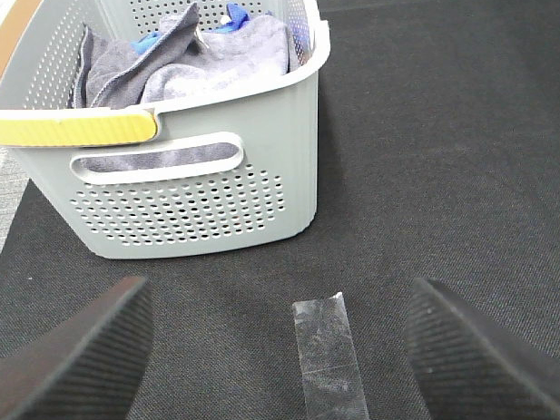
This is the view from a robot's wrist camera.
Of the two, the slate-grey towel at (x=221, y=71) and the yellow strip at (x=75, y=130), which is closest to the camera?
=> yellow strip
Distance between the bright blue cloth at (x=239, y=13) and the slate-grey towel at (x=221, y=71) please
Report lengths in mm. Digits only.
=> 151
What's the depth to point (x=193, y=417) (mm)? Digits only.
=> 350
